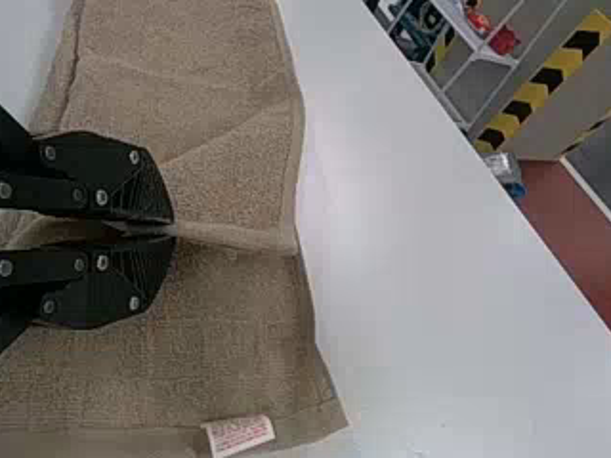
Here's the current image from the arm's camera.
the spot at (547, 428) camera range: 28 cm
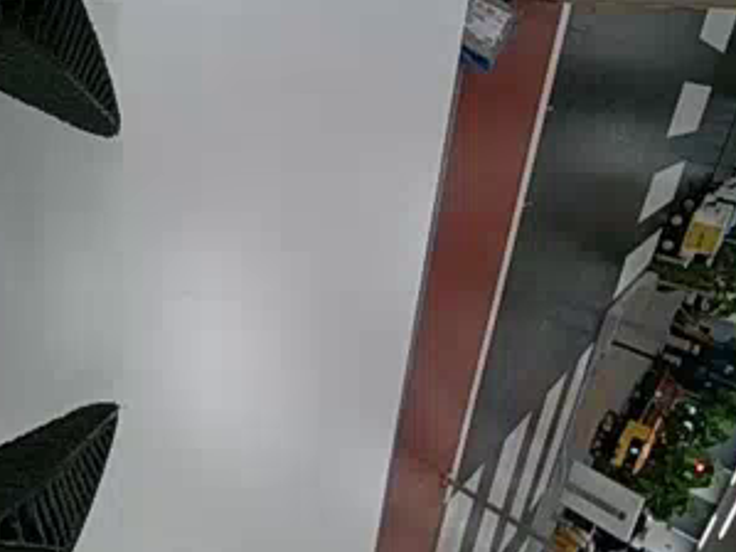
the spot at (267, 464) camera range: 38 cm
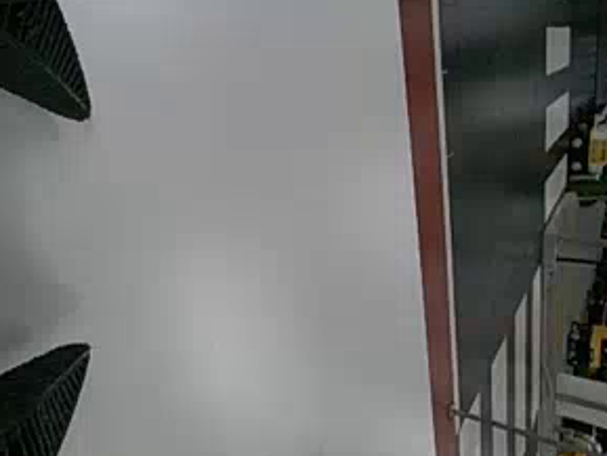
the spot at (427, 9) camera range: 262 cm
